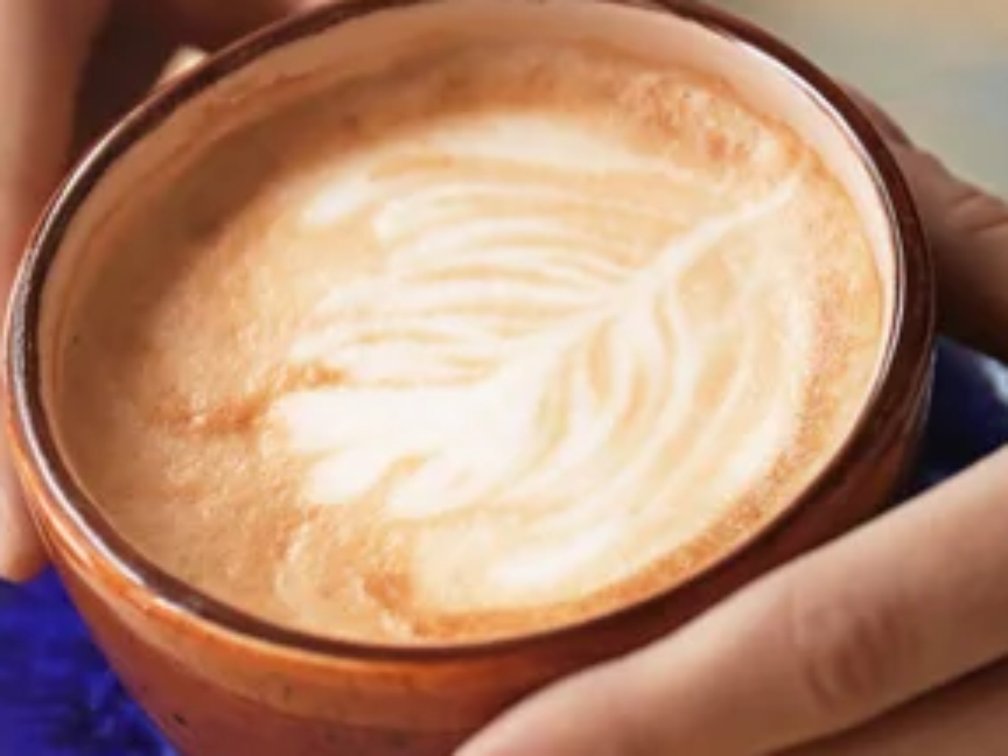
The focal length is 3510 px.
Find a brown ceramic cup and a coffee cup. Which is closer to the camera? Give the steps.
Brown ceramic cup: at (418, 698), depth: about 36.1 cm
Coffee cup: at (425, 327), depth: about 41.3 cm
Compare the depths: 36.1 < 41.3
Closer: brown ceramic cup
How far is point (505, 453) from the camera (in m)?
0.40
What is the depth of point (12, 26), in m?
0.44
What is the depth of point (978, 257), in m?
0.40
